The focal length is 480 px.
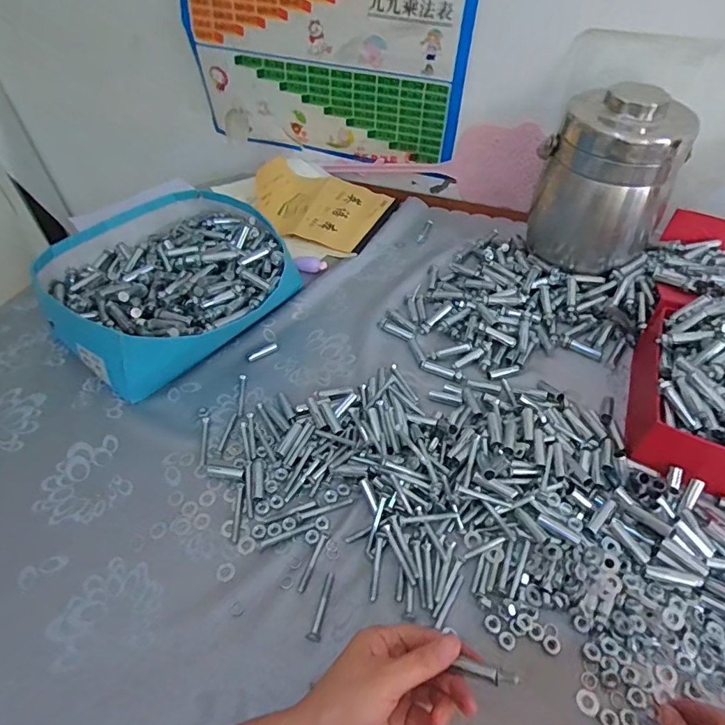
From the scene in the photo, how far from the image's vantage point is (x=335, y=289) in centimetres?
69.5

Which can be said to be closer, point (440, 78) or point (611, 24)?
point (611, 24)

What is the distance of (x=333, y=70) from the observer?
2.546 ft

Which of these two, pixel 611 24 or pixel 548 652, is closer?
pixel 548 652

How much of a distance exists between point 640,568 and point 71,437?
57.1 centimetres

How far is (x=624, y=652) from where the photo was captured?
1.243 ft

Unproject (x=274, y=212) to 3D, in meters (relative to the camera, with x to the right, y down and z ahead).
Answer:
(-0.148, -0.252, 0.817)

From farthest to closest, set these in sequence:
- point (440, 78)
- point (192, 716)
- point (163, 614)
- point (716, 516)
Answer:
point (440, 78)
point (716, 516)
point (163, 614)
point (192, 716)

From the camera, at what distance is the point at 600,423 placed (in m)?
0.516

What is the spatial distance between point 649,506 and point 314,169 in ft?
2.547

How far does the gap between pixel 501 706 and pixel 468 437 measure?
0.223 meters

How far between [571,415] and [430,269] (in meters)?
0.298

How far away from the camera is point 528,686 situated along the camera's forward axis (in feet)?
1.210

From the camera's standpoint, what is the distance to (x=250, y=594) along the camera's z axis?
417mm

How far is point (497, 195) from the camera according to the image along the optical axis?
845mm

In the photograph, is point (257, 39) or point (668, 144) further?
point (257, 39)

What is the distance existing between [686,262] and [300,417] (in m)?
0.537

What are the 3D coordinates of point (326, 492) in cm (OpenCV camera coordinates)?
(-3.6, 12.8, 47.5)

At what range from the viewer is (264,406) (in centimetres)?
54.9

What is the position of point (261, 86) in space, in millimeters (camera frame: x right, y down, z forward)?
(-172, -470, 830)

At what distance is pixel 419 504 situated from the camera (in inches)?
18.03

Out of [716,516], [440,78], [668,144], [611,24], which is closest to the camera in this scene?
[716,516]

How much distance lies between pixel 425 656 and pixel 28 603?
1.094 feet
